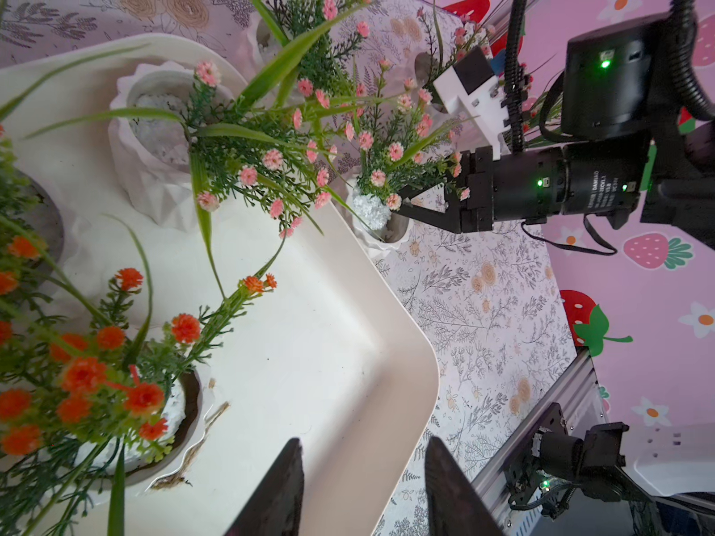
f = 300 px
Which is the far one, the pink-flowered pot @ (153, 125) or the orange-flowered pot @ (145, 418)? My answer is the pink-flowered pot.
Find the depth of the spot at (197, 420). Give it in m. Maybe 0.182 m.
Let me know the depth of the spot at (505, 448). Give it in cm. It's about 45.1 cm away.
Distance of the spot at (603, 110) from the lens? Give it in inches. Roughly 7.7 in from the viewpoint.
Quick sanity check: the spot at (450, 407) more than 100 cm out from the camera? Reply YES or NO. NO
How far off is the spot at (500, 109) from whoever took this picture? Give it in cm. The spot at (500, 109) sits about 26.1 cm away.
